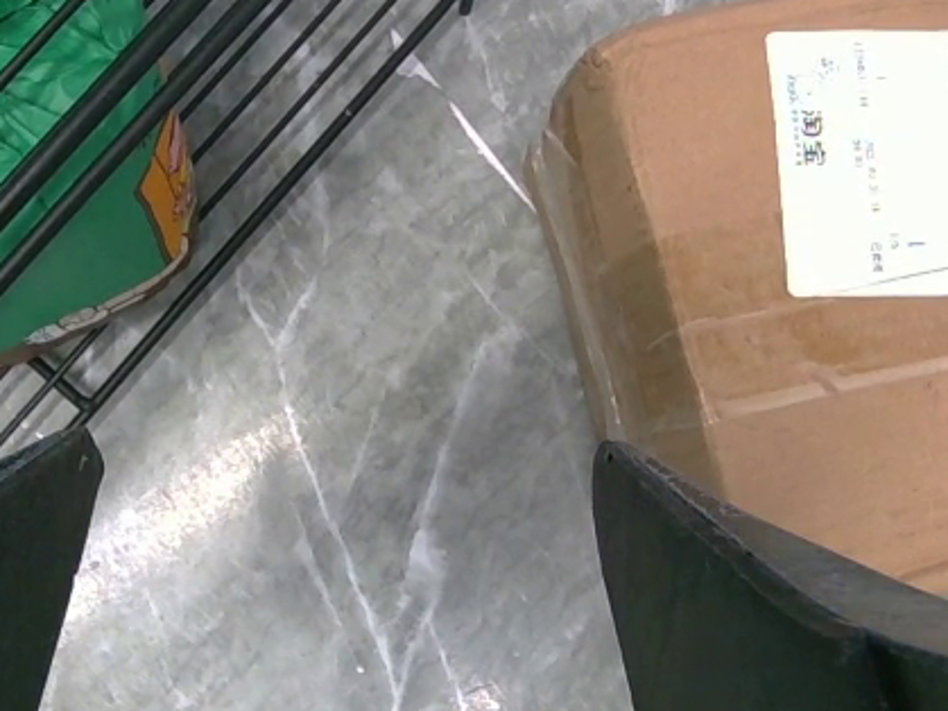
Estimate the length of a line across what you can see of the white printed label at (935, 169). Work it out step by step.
Physical span ≈ 7.5 cm
Opposite edges: (934, 33), (936, 296)
Apparent span = √((936 − 934)² + (296 − 33)²) = 263 px
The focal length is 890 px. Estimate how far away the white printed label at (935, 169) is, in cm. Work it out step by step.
Depth = focal length × physical span ÷ apparent span = 890 × 7.5 ÷ 263 = 25.4 cm
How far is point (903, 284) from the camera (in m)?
0.235
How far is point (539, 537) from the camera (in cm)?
32.7
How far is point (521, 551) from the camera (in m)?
0.327
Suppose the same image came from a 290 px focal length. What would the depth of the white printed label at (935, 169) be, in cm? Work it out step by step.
Depth = focal length × physical span ÷ apparent span = 290 × 7.5 ÷ 263 = 8.3 cm
